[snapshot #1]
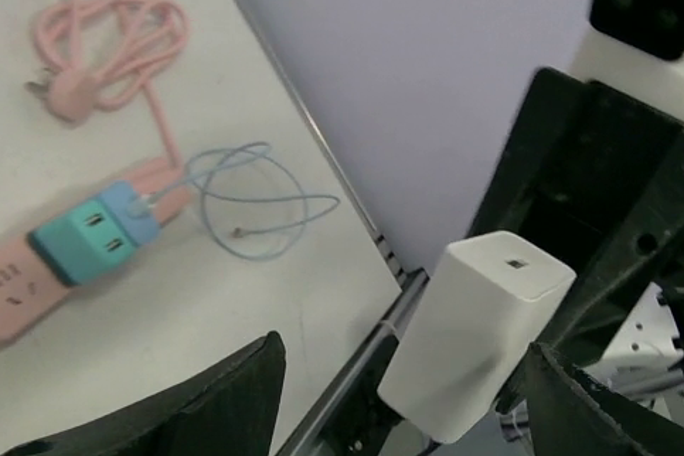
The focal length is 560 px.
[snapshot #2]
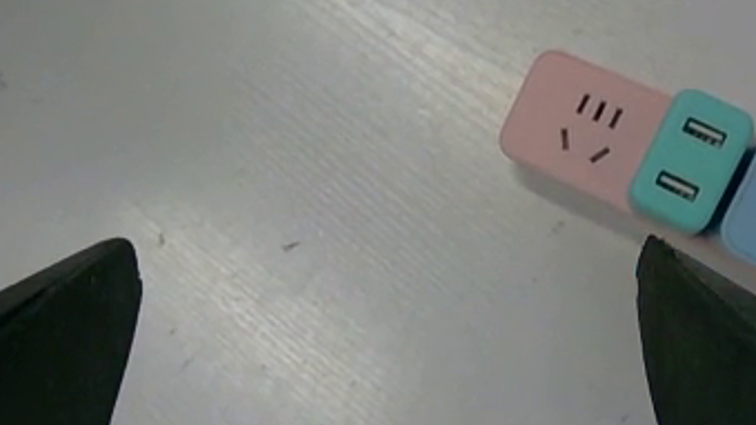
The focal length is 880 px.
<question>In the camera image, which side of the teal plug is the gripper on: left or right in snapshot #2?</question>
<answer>Left.</answer>
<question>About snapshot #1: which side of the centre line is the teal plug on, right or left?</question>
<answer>Left.</answer>
